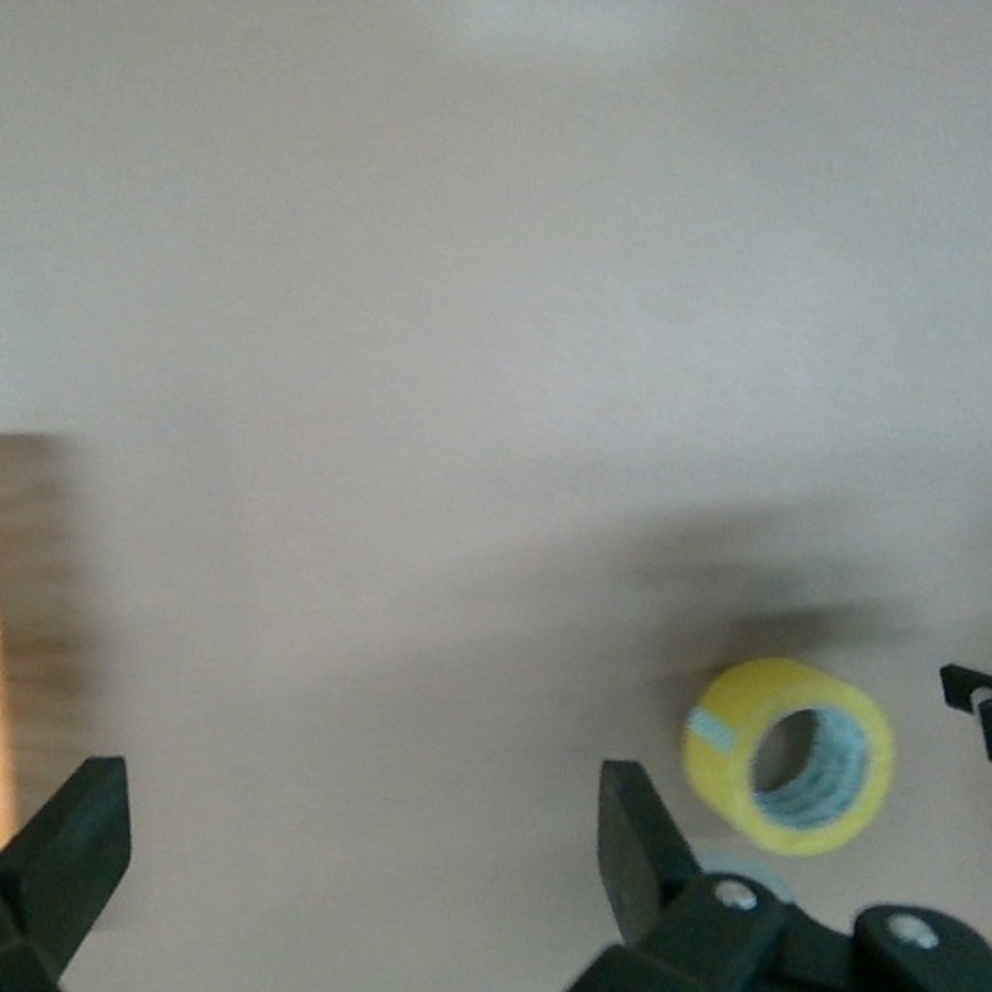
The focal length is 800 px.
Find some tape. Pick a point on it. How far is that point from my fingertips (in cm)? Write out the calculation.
Where the fingertips would meet: pixel (363, 807), depth ≈ 16.4 cm
Tape: pixel (831, 796), depth ≈ 48.3 cm
Forward = object depth − fingertip depth = 48.3 − 16.4 = 31.9 cm
Right of the fingertips ≈ 26.5 cm
Down from the fingertips ≈ 11.5 cm
Total distance = √(forward² + right² + down²) = √(31.9² + 26.5² + 11.5²) = 43.0 cm
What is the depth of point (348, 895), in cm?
48.7
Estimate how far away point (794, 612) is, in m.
0.516
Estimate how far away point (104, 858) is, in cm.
14.0
